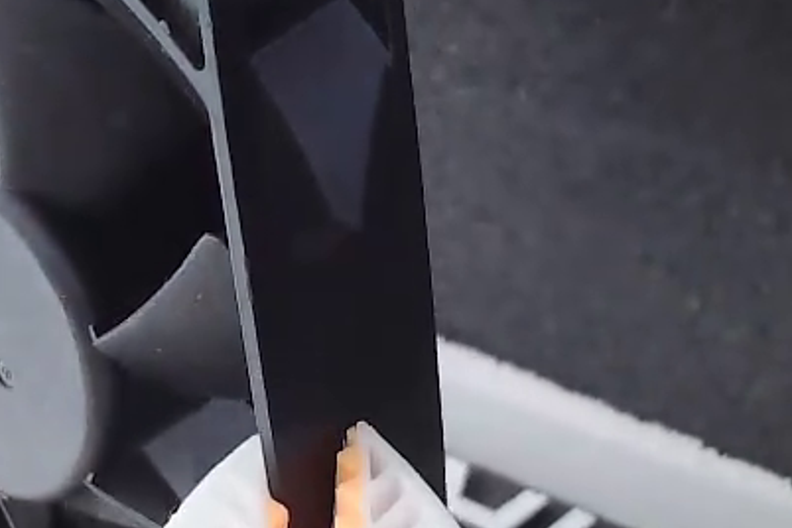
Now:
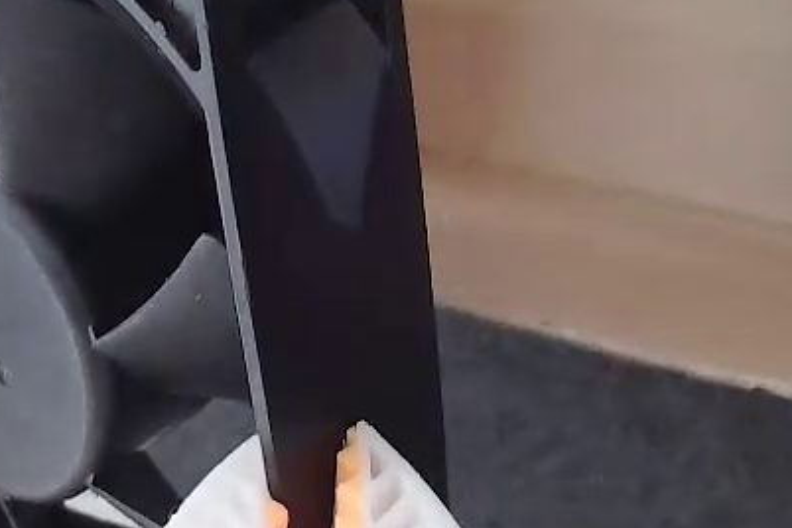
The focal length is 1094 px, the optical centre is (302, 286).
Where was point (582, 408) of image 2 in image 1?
[718, 148]
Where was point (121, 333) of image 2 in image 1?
moved
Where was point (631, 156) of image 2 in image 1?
out of view
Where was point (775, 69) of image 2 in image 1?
out of view
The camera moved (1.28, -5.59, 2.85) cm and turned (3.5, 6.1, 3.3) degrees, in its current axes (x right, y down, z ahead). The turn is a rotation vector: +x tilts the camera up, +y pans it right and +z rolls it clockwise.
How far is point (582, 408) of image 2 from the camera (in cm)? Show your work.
Same point in image 1: (718, 148)
Lens distortion: too large to triangulate
Depth ~ 25.7 cm
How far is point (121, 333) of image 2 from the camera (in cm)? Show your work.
Same point in image 1: it moved, so can't triangulate
Depth ~ 14.2 cm
